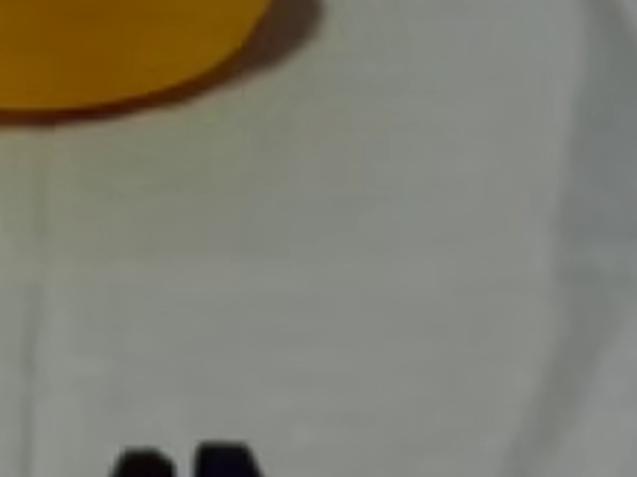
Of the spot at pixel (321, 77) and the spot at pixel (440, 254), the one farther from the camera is the spot at pixel (321, 77).
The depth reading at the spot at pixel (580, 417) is 12.2 inches.
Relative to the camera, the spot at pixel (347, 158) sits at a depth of 14.7 inches.
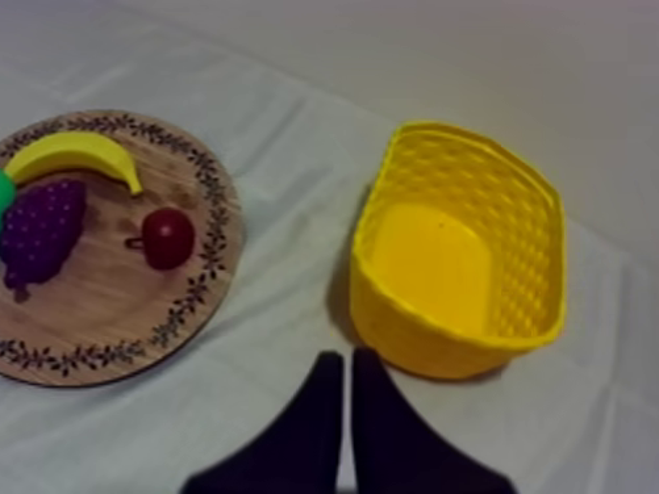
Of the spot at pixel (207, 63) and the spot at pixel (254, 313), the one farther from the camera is the spot at pixel (207, 63).
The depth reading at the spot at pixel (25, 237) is 14.2 inches.
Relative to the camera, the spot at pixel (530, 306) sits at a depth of 16.6 inches.
